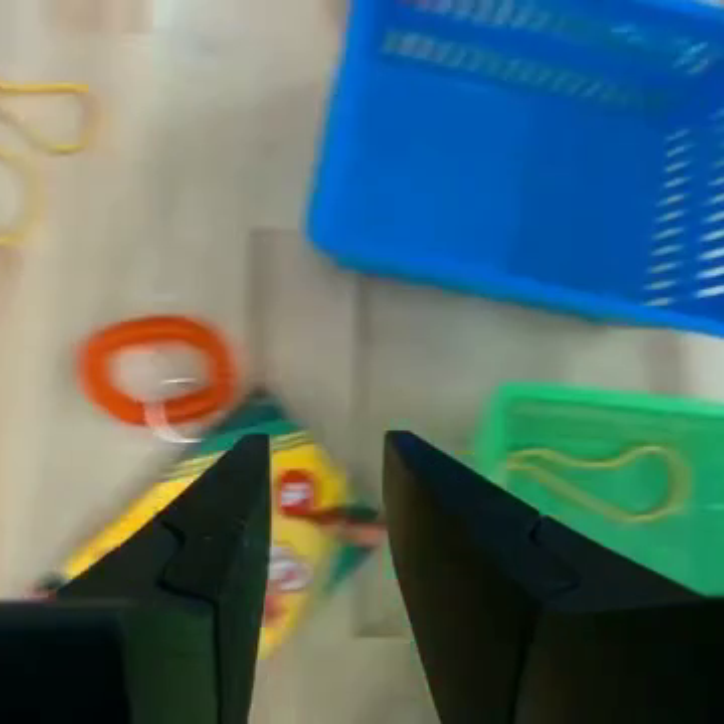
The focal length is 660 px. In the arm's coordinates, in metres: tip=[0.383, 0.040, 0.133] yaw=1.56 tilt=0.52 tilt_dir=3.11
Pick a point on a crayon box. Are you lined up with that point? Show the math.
Crayon box: pixel (292, 535)
Going straight down, the gripper lands at: (303, 471)
Gap right in the picture ~ -0.004 m
Gap up in the picture ~ -0.023 m
Picture right, in the arm's axes = (cos(yaw), sin(yaw)) = (cos(1.56), sin(1.56)) = (0.011, 1.000)
Picture up, in the arm's axes = (-sin(yaw), cos(yaw)) = (-1.000, 0.011)
Move = gap right * picture right + gap up * picture up = -0.004 * (0.011, 1.000) + (-0.023) * (-1.000, 0.011) = (0.023, -0.004) m
New position = tip + move = (0.383, 0.040) + (0.023, -0.004) = (0.406, 0.036) m
Distance to move = sqrt(0.023**2 + (-0.004)**2) = 0.023 m
Lined up (within 0.02 m)? 0.023 >= 0.02, so no
